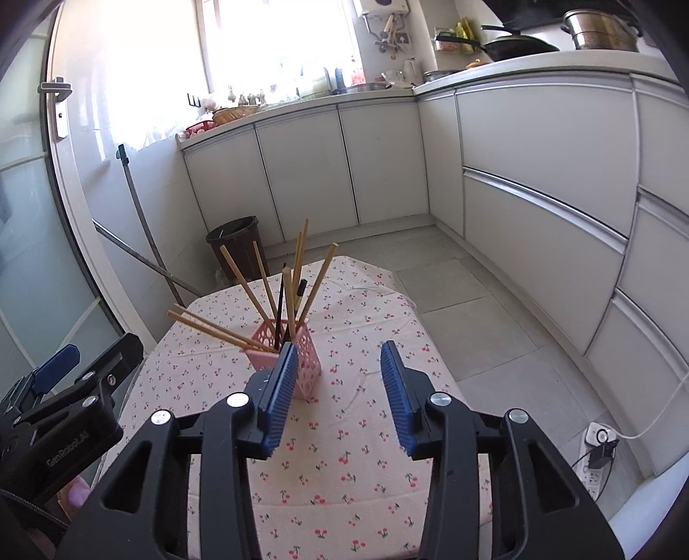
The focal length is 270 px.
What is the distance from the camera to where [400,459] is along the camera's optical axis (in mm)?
264

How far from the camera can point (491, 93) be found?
54.7cm

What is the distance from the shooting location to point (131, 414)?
0.36m

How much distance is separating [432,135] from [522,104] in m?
0.65

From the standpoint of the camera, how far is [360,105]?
1060 mm

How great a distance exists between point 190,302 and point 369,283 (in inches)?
32.30

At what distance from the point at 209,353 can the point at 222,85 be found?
188.7 cm

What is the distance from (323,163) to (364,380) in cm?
110.4

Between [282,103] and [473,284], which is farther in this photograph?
[282,103]

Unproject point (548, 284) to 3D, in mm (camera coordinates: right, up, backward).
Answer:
(587, 2, -576)

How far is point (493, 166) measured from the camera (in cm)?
70.0

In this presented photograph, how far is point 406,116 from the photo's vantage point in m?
1.10

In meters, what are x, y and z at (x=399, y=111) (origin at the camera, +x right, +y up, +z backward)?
(0.293, 0.852, -1.085)

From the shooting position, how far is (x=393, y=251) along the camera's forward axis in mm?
1282

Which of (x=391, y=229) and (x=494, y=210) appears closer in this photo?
(x=494, y=210)

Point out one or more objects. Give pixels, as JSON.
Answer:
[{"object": "chopsticks", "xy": [297, 280]}, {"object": "holder", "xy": [301, 366]}, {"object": "power strip", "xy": [591, 480]}]

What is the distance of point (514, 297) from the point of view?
817 mm

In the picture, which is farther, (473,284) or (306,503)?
(473,284)
